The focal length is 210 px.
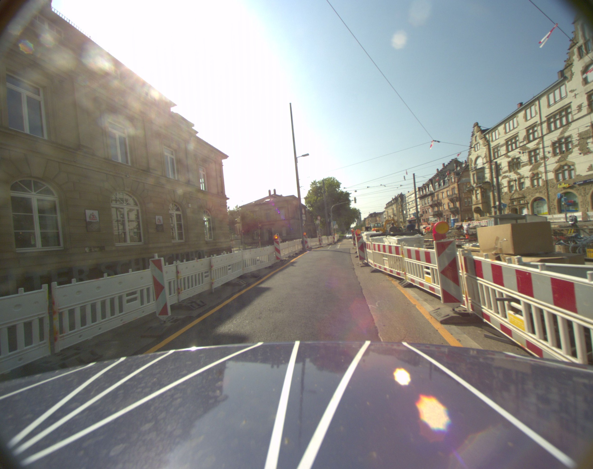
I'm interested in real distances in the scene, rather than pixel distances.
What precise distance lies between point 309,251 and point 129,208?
447 inches

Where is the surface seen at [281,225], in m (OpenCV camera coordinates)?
(-3.85, -2.65, 48.44)

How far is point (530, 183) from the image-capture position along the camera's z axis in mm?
33251

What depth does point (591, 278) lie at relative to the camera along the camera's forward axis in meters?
4.54

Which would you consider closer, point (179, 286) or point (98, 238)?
point (179, 286)

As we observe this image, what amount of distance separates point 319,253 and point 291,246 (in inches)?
97.0

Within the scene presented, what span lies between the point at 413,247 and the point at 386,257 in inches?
32.5

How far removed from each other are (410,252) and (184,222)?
584 inches

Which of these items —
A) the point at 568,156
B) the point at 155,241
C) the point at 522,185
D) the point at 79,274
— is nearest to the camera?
the point at 79,274

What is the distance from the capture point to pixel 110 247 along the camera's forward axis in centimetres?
1005

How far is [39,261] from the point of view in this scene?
25.3 ft

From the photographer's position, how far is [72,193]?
28.9 ft

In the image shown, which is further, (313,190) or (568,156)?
(313,190)

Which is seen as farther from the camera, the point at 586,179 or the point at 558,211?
the point at 558,211

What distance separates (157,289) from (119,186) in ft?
34.2

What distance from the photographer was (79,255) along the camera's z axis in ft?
29.1

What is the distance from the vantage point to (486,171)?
4285 centimetres

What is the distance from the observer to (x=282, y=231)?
48486 mm

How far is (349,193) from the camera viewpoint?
56890 millimetres

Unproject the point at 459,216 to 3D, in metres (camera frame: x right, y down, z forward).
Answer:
(42.35, -5.33, 54.42)

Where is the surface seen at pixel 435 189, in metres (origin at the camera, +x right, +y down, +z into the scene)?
(44.84, -15.19, 67.52)

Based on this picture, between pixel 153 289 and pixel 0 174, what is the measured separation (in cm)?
874

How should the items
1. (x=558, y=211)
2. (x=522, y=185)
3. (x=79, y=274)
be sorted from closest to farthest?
1. (x=79, y=274)
2. (x=558, y=211)
3. (x=522, y=185)
